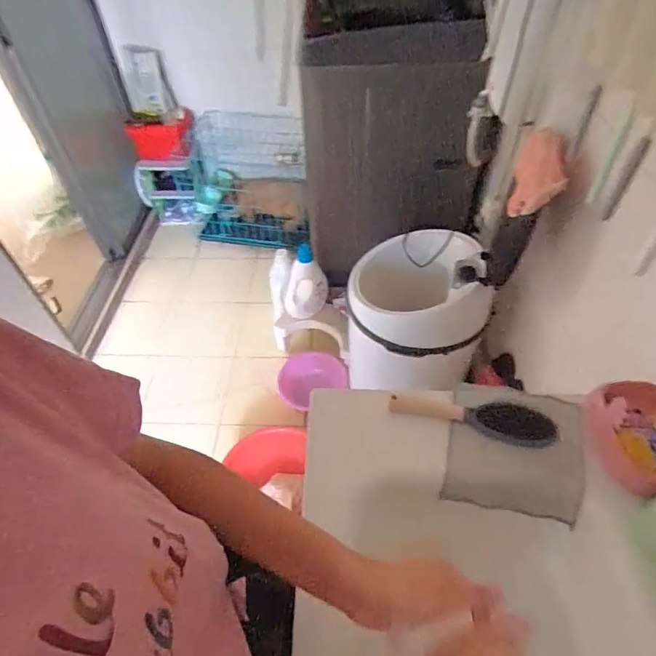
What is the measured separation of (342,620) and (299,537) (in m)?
0.16

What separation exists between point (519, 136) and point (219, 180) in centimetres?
140.4

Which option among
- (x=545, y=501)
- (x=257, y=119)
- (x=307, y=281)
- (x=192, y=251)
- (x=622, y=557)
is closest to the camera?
(x=622, y=557)

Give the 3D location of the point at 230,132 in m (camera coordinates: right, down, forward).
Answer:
(-0.441, -0.885, 2.016)

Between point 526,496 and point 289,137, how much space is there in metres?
1.78

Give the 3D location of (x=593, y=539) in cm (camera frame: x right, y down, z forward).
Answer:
(32.7, 26.1, 55.2)

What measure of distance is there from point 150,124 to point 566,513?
2042mm

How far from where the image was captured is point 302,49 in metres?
1.41

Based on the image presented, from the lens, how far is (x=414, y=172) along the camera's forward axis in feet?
5.56

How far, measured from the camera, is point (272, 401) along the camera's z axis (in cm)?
160.1

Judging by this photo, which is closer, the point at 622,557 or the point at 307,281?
the point at 622,557

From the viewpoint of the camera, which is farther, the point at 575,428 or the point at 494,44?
the point at 494,44

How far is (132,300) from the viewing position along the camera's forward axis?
2.05 meters

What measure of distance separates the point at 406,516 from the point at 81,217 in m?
2.00

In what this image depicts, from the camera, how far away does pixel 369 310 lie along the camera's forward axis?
3.814 feet

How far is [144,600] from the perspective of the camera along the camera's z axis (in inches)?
10.11

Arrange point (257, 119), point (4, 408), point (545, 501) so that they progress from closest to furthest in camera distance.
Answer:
point (4, 408), point (545, 501), point (257, 119)

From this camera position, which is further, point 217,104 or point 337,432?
point 217,104

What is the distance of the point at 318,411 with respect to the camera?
674 mm

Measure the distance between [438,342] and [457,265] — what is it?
0.21m

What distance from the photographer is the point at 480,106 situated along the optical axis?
1055mm

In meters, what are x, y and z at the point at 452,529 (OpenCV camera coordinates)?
(0.165, 0.267, 0.593)

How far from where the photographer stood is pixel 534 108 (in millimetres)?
1099
